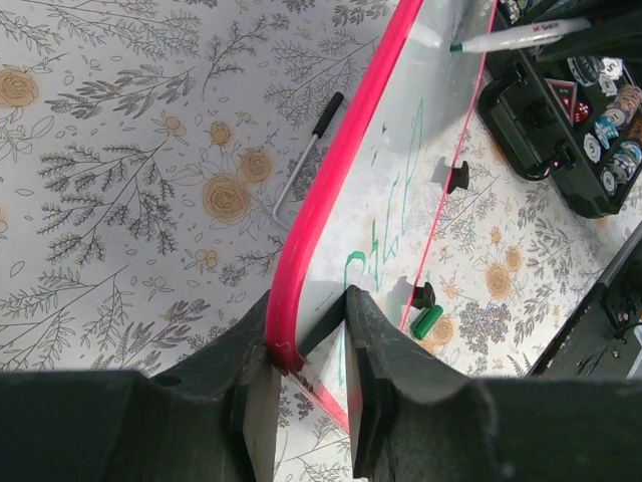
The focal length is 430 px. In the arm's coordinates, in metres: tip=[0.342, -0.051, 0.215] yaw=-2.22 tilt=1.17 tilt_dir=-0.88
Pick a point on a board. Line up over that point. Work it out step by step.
Board: at (359, 236)
Where the gripper would land: (194, 326)
Offset right in the image ≈ 0.004 m
Offset up in the image ≈ 0.018 m
Image right, in the arm's axes = (cos(yaw), sin(yaw)) = (cos(-2.22), sin(-2.22)) = (-0.605, -0.797)
Image up, in the arm's axes = (-sin(yaw), cos(yaw)) = (0.797, -0.605)
Move = offset right × image right + offset up × image up = 0.004 × (-0.605, -0.797) + 0.018 × (0.797, -0.605) = (0.012, -0.014) m
Goal = tip + move = (0.342, -0.051) + (0.012, -0.014) = (0.354, -0.065) m
Distance to move = √(0.012² + (-0.014)²) = 0.018 m
Lined up before moving (within 0.02 m)? 0.018 < 0.02, so yes
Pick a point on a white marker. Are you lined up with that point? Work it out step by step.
White marker: at (540, 34)
Where the gripper would land: (194, 326)
Offset right in the image ≈ 0.119 m
Offset up in the image ≈ 0.142 m
Image right, in the arm's axes = (cos(yaw), sin(yaw)) = (cos(-2.22), sin(-2.22)) = (-0.605, -0.797)
Image up, in the arm's axes = (-sin(yaw), cos(yaw)) = (0.797, -0.605)
Move = offset right × image right + offset up × image up = 0.119 × (-0.605, -0.797) + 0.142 × (0.797, -0.605) = (0.041, -0.181) m
Goal = tip + move = (0.342, -0.051) + (0.041, -0.181) = (0.383, -0.232) m
Distance to move = √(0.041² + (-0.181)²) = 0.186 m
Lined up (within 0.02 m)? 0.186 ≥ 0.02, so no
